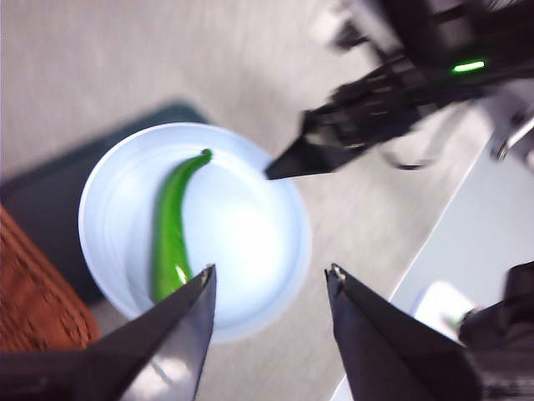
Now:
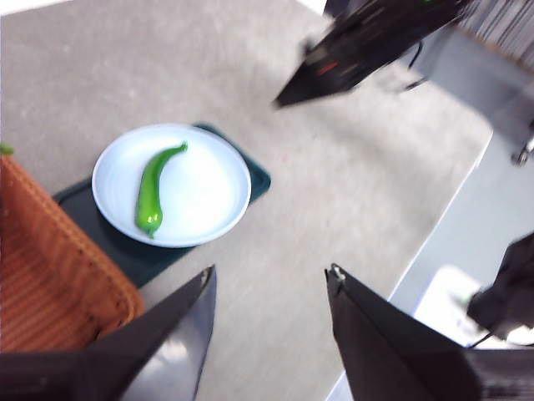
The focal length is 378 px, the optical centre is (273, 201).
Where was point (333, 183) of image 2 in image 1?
[325, 182]
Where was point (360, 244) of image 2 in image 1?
[351, 254]
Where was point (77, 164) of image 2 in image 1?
[27, 141]
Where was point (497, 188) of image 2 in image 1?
[473, 183]
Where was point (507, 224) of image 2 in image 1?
[479, 219]
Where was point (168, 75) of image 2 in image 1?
[144, 40]
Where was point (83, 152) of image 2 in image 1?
[35, 127]
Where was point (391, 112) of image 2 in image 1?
hidden
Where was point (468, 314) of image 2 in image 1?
[460, 338]
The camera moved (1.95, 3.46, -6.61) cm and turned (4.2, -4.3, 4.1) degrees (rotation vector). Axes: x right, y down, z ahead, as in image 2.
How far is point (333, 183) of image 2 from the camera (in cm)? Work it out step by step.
Match in image 1: (325, 182)
Lens distortion: small
Corrected for the turn = (325, 182) rotated by (-4.2, 4.3, -4.1) degrees = (354, 205)
Parallax in y = 205 − 183 = 22 px
Pixels from centre = 205 − 201 = 4 px
Depth = (focal length × move down − pixels from centre × move ahead) ÷ parallax = (378 × 3.46 − 4 × (-6.61)) ÷ 22 = (1307.88 − (-26.44)) ÷ 22 = 1334.32 ÷ 22 = 60.7 cm
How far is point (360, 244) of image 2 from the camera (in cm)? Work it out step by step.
Match in image 1: (351, 254)
Lens distortion: small
Corrected for the turn = (351, 254) rotated by (-4.2, 4.3, -4.1) degrees = (387, 277)
Parallax in y = 277 − 244 = 33 px
Pixels from centre = 277 − 201 = 76 px
Depth = (focal length × move down − pixels from centre × move ahead) ÷ parallax = (378 × 3.46 − 76 × (-6.61)) ÷ 33 = (1307.88 − (-502.36)) ÷ 33 = 1810.24 ÷ 33 = 54.9 cm
